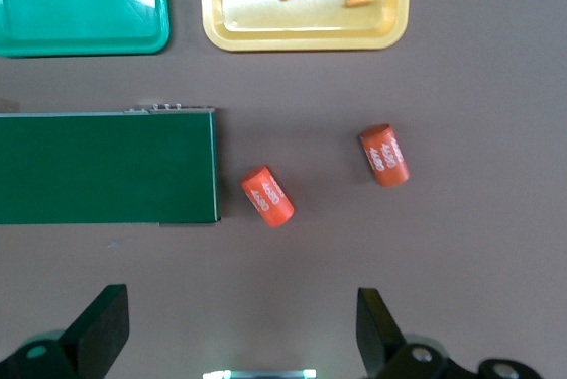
[request] State whether the yellow tray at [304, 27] appears left or right of the gripper. Reply in plain English.
[reply] Should be right.
[request] What's the along-axis gap between the gripper tips and the yellow tray? No need to be exact. Reply in plain English.
[reply] Looks like 0.39m.
